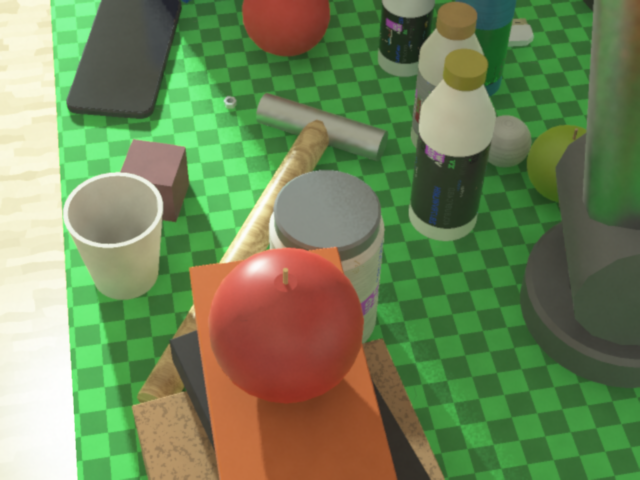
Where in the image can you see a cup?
(116,221)

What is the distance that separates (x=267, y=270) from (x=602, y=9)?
23.4 cm

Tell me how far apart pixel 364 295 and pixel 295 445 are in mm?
201

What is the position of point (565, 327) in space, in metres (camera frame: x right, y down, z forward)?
(0.174, 0.062, 0.802)

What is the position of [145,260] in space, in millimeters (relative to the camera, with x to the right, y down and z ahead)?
(-127, 15, 822)

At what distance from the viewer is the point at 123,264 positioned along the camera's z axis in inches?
31.90

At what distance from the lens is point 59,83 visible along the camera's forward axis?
1.001 metres

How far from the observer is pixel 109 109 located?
0.970 metres

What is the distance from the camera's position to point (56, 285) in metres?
1.993

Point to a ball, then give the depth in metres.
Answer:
(509,142), 0.914 metres

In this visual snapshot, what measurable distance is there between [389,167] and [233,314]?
0.405 metres

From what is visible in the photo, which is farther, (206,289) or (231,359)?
(206,289)

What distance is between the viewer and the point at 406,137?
96.6 cm

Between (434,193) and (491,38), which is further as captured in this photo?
(491,38)

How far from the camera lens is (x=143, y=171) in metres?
0.878

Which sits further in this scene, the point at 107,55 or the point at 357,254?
the point at 107,55

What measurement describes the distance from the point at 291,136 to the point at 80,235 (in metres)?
0.218

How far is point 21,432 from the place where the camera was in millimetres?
1809

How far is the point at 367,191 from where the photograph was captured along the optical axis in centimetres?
75.7
